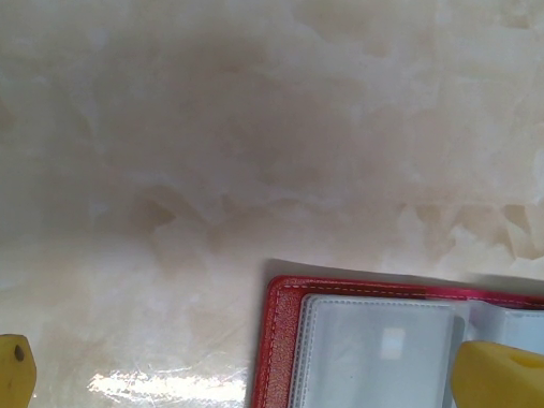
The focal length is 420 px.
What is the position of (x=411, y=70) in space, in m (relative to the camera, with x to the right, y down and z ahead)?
(0.048, -0.046, 0.150)

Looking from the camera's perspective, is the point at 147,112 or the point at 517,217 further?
the point at 517,217

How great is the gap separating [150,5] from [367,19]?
2.81 inches

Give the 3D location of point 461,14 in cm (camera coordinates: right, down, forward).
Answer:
(6.6, -6.6, 15.3)

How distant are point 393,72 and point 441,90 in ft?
0.064

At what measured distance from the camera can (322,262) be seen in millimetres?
148

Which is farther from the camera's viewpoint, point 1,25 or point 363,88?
point 363,88

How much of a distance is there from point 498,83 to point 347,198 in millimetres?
71

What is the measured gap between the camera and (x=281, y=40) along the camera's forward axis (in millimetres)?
138

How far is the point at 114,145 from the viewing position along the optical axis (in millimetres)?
128

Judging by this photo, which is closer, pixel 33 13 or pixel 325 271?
pixel 33 13

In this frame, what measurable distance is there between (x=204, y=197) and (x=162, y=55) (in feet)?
0.152

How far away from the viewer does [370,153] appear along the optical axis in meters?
0.149

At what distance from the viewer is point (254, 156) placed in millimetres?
139

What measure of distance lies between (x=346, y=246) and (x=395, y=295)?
1.04 inches

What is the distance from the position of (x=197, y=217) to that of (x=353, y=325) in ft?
0.205

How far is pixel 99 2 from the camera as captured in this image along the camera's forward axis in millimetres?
123

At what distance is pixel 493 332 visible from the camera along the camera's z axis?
15.6cm

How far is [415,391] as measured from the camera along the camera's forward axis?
6.13 inches

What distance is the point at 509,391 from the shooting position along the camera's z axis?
81 millimetres

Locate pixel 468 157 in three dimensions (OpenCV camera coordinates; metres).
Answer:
(0.071, -0.017, 0.158)
